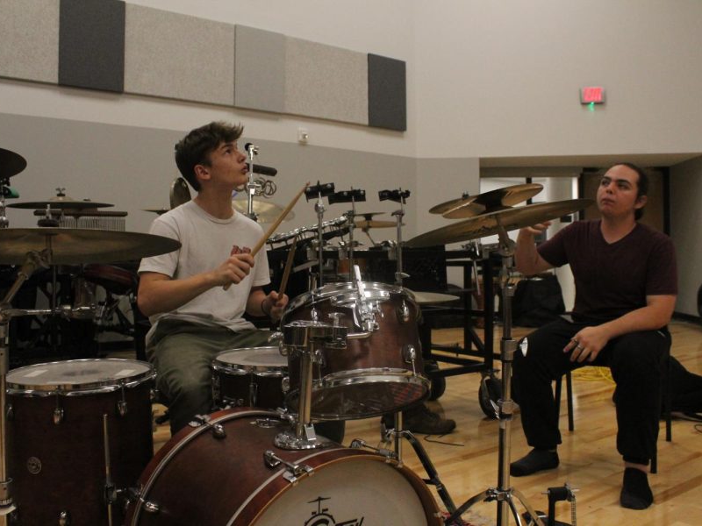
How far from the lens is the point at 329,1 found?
23.0ft

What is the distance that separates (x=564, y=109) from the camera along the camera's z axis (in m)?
7.90

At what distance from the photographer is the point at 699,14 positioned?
792cm

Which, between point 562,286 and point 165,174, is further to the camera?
point 562,286

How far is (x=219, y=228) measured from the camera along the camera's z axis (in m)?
2.41

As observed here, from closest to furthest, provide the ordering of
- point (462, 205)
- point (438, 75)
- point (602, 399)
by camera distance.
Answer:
point (462, 205), point (602, 399), point (438, 75)

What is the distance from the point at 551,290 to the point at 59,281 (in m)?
5.90

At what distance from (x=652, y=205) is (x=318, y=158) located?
548 centimetres

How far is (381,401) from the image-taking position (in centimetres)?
185

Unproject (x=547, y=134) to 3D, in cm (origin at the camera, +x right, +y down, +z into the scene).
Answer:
(251, -165, 791)

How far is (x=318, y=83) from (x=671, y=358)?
4.89 m

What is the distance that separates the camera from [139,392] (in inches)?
69.8

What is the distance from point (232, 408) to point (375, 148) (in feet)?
19.9

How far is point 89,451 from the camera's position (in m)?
1.67

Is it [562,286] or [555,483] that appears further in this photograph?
[562,286]

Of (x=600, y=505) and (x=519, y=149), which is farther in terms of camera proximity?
(x=519, y=149)

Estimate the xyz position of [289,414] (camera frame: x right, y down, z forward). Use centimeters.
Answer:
(-16, 39, 159)

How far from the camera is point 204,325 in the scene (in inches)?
90.3

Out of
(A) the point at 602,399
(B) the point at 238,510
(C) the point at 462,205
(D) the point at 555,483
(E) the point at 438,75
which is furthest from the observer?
(E) the point at 438,75

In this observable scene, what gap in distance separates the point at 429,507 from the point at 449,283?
6302 mm

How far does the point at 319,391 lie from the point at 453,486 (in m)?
1.15

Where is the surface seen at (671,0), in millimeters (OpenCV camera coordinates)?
(4099, -3361, 7922)

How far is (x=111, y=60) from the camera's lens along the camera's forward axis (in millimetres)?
5600
